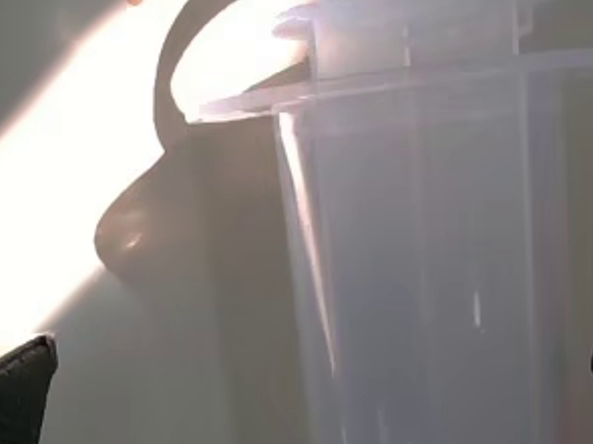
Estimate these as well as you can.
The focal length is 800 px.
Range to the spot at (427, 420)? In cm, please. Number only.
10.9

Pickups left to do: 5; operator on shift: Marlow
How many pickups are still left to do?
There are 5 pickups left to do.

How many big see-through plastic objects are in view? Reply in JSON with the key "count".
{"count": 1}

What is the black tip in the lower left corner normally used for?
Gripping and holding things

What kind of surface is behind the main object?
It is a plain, pale surface with a bright patch of light and a shadow across it.

